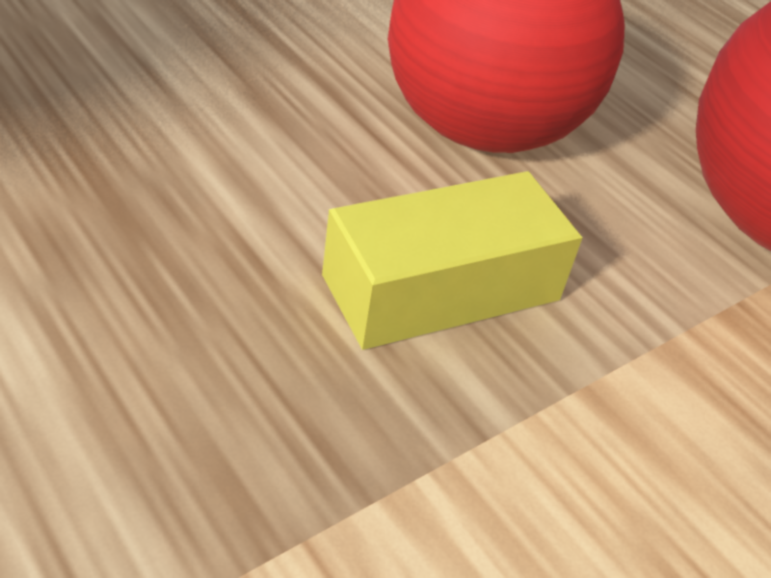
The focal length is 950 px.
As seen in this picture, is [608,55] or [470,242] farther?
[608,55]

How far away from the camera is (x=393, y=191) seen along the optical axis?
0.27 meters

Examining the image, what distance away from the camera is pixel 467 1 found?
241 mm

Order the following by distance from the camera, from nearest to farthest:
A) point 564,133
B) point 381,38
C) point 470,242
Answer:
1. point 470,242
2. point 564,133
3. point 381,38

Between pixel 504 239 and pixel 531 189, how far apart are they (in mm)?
21

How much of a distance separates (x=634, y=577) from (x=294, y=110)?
0.548 feet

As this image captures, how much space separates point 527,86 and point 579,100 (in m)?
0.02

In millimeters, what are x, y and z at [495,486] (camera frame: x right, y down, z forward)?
(23, 41, 198)

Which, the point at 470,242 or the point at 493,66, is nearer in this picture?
the point at 470,242

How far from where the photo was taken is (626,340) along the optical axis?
235mm

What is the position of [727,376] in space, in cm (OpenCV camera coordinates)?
(8.2, 2.1, 22.8)

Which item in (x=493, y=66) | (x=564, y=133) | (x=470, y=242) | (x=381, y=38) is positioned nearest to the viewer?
(x=470, y=242)

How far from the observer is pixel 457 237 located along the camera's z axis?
0.22 meters

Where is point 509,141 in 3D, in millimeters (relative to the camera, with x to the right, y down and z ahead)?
(34, -41, 260)

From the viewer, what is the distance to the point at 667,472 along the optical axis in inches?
8.11

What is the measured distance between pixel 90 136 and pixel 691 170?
177 mm

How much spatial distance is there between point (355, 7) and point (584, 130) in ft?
0.31

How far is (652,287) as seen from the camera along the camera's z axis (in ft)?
0.82

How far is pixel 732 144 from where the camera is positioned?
0.23m

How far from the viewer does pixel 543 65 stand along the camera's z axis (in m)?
0.24

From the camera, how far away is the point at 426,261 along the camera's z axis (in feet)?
0.69

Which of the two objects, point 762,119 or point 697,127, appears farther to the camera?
point 697,127

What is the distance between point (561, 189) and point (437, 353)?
0.08 meters
